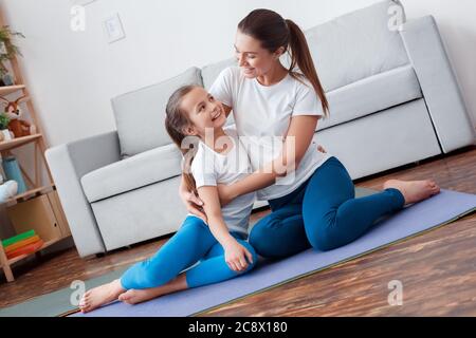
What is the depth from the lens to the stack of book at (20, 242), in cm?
349.4
